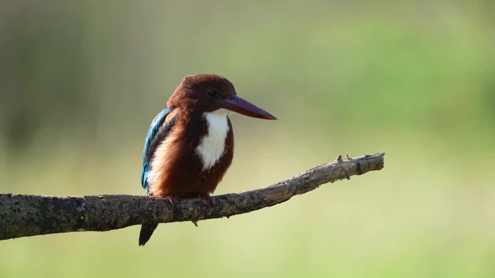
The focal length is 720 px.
The white-throated kingfisher at pixel [192, 141] — how wide is it in reality in cm? 8.6 cm
How much distance separates the camera from the white-throated kingfisher at pixel [192, 141] in cm? 69.5 cm
